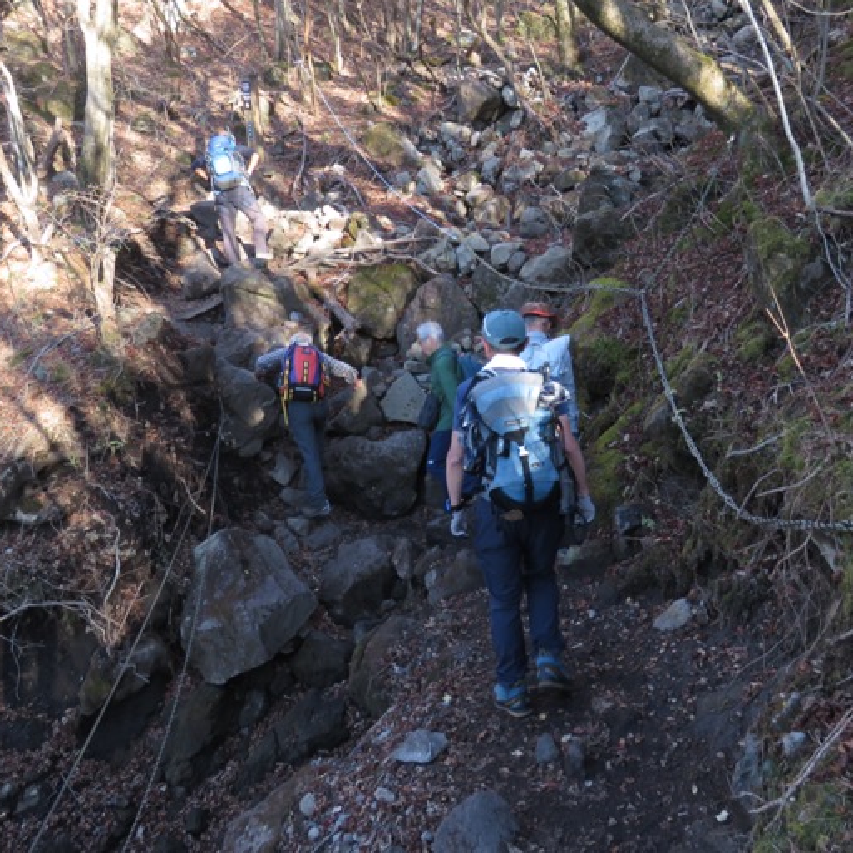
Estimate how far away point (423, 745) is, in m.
4.750
